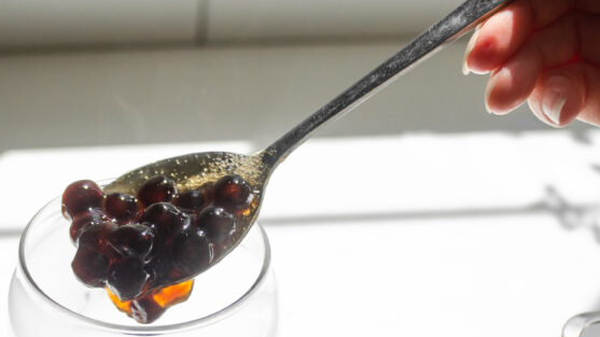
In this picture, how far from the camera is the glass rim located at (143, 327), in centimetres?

44.3 centimetres or so.

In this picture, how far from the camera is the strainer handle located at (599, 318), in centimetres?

52.8 centimetres or so.

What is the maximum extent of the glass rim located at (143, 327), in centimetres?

close to 6.3 centimetres

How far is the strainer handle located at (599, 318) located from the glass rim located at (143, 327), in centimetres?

16.4 centimetres or so.

